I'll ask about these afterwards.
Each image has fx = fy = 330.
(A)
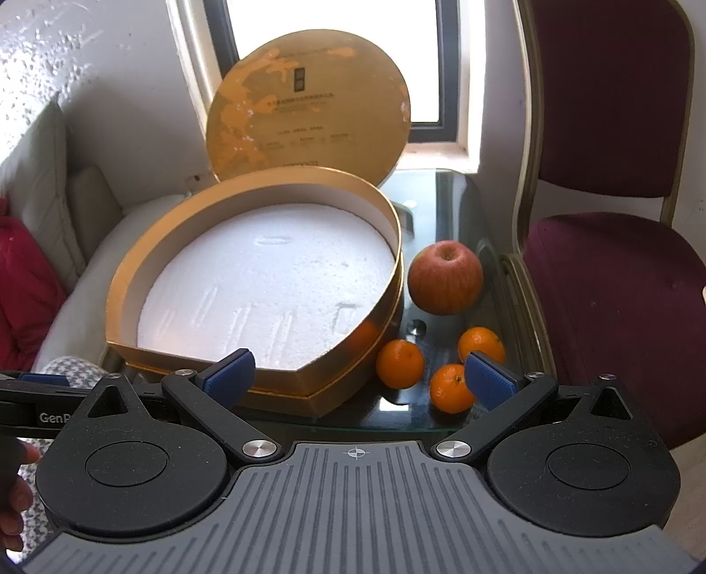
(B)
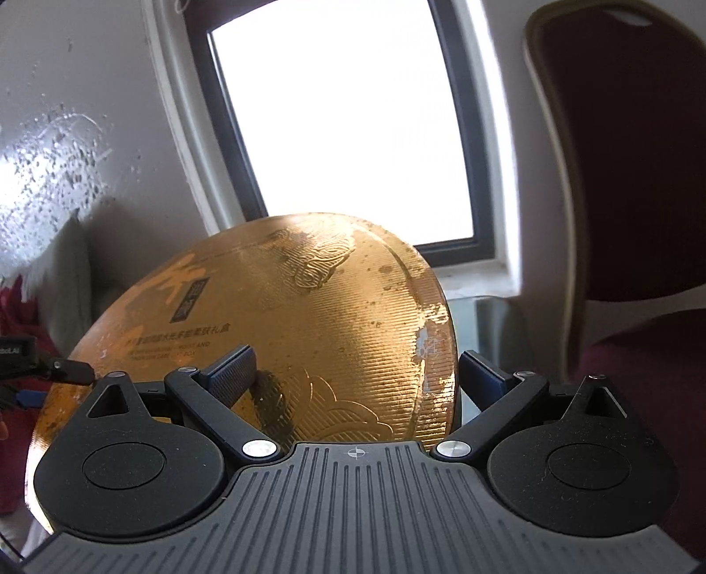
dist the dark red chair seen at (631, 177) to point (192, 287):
485 mm
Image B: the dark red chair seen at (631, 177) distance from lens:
295 mm
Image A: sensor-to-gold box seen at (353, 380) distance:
295 mm
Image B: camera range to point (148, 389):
81 mm
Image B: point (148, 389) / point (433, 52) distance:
590 mm
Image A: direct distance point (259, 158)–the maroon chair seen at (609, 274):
556 mm
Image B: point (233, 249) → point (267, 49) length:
485 mm
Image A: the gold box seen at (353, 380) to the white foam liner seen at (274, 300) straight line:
145 mm
